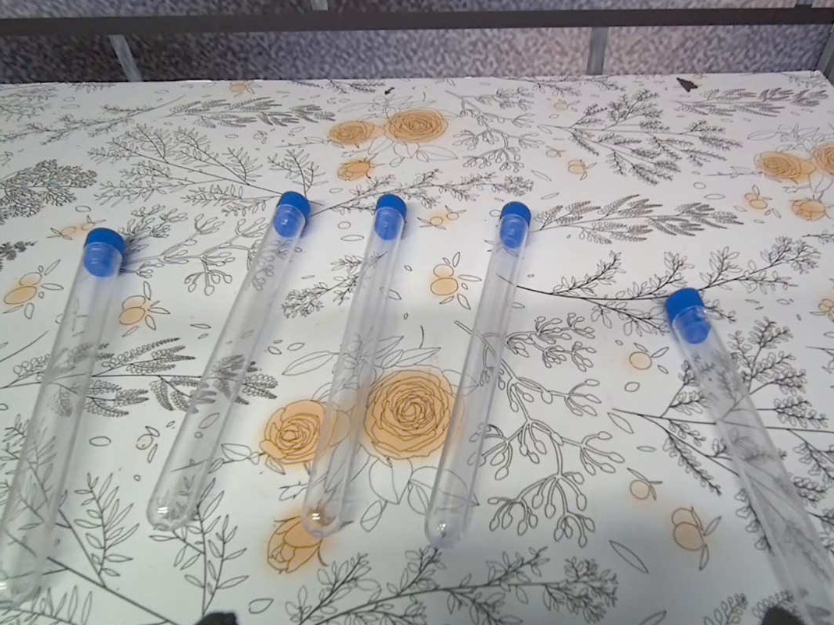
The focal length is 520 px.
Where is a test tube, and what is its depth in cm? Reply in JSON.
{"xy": [193, 462], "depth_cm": 18.6}
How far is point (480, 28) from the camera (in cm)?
39.9
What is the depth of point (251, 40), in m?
0.392
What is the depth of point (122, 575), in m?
0.164
